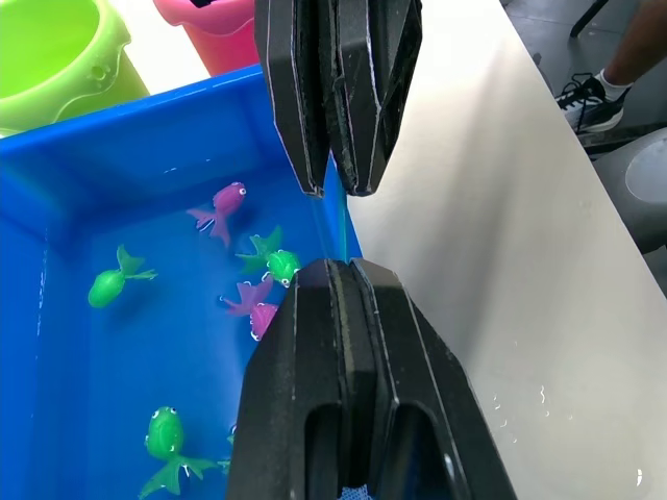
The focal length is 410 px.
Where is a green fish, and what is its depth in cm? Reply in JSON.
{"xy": [109, 281], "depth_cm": 22.4}
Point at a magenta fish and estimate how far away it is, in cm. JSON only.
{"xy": [251, 306], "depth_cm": 22.2}
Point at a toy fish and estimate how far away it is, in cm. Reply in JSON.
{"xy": [283, 263], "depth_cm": 21.9}
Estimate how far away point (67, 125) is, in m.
0.219
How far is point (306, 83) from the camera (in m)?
0.086
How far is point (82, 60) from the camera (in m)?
0.226
